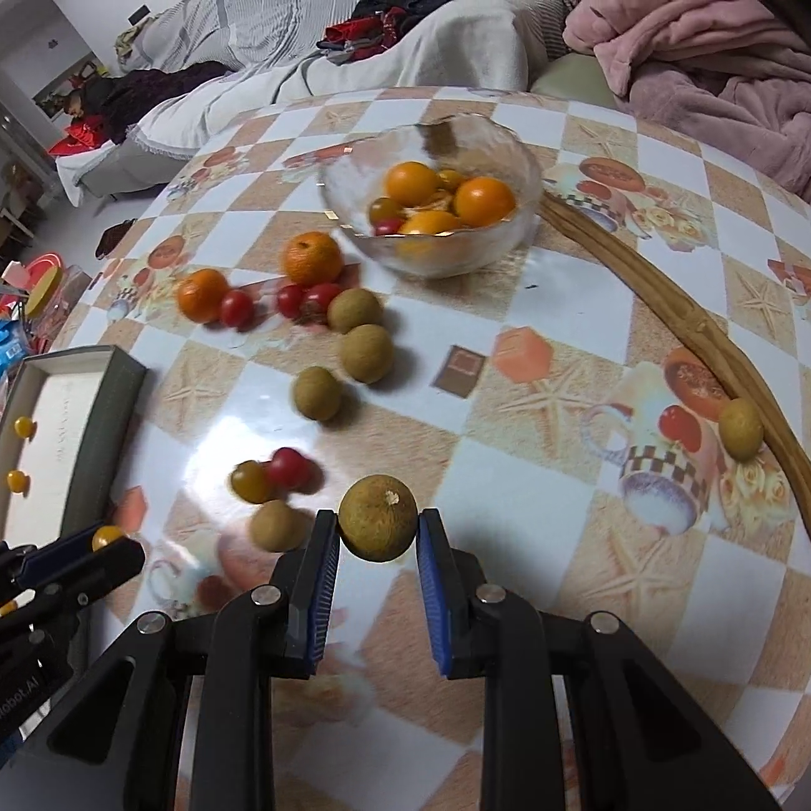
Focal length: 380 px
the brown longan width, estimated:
2.4cm
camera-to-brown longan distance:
10.9cm
